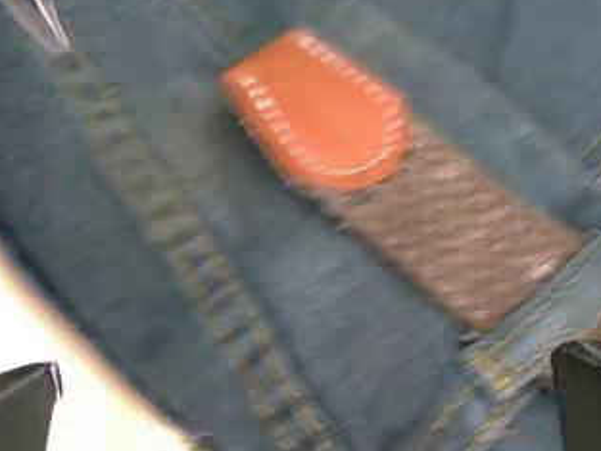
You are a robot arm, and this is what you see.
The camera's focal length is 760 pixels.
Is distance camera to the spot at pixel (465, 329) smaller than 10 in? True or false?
true
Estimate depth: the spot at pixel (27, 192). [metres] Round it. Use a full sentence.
The camera is separated from the spot at pixel (27, 192) by 0.19 m.
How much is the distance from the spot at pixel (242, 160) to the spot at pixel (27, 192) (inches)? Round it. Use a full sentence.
A string stretched from the spot at pixel (242, 160) to the spot at pixel (27, 192) would measure 2 in.
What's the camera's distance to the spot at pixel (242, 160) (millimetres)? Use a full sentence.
In camera coordinates, the spot at pixel (242, 160) has a depth of 200 mm.
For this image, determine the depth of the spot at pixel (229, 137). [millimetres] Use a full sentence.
The spot at pixel (229, 137) lies at roughly 203 mm from the camera.
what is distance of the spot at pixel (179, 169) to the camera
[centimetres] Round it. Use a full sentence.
The distance between the lens and the spot at pixel (179, 169) is 20 cm.
